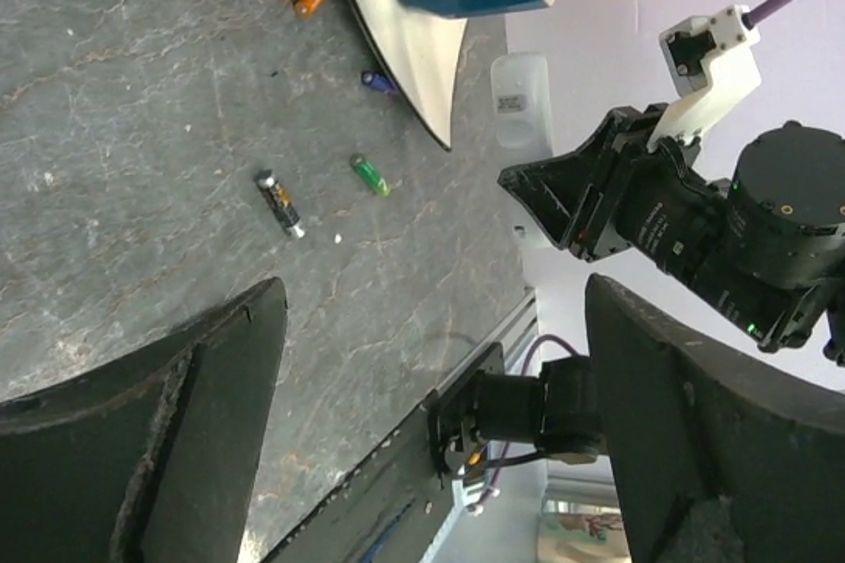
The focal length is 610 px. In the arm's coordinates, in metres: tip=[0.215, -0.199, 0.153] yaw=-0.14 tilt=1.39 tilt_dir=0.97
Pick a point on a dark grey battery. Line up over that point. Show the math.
Dark grey battery: pixel (273, 194)
Where the gripper would land: (34, 306)
Gap right in the image ≈ 0.113 m
Gap up in the image ≈ 0.063 m
Image right, in the arm's axes = (cos(yaw), sin(yaw)) = (cos(-0.14), sin(-0.14)) = (0.990, -0.140)
Image up, in the arm's axes = (-sin(yaw), cos(yaw)) = (0.140, 0.990)
Move = gap right * image right + gap up * image up = 0.113 * (0.990, -0.140) + 0.063 * (0.140, 0.990) = (0.121, 0.047) m
Goal = tip + move = (0.215, -0.199) + (0.121, 0.047) = (0.336, -0.152) m
Length of the move = sqrt(0.121^2 + 0.047^2) = 0.130 m
Already lined up (within 0.02 m)? 0.130 >= 0.02, so no
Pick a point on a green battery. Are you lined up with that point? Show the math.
Green battery: pixel (362, 167)
Where the gripper would land: (34, 306)
Gap right in the image ≈ 0.206 m
Gap up in the image ≈ 0.103 m
Image right, in the arm's axes = (cos(yaw), sin(yaw)) = (cos(-0.14), sin(-0.14)) = (0.990, -0.140)
Image up, in the arm's axes = (-sin(yaw), cos(yaw)) = (0.140, 0.990)
Move = gap right * image right + gap up * image up = 0.206 * (0.990, -0.140) + 0.103 * (0.140, 0.990) = (0.218, 0.073) m
Goal = tip + move = (0.215, -0.199) + (0.218, 0.073) = (0.433, -0.126) m
Length of the move = sqrt(0.218^2 + 0.073^2) = 0.230 m
Lined up (within 0.02 m)? 0.230 >= 0.02, so no
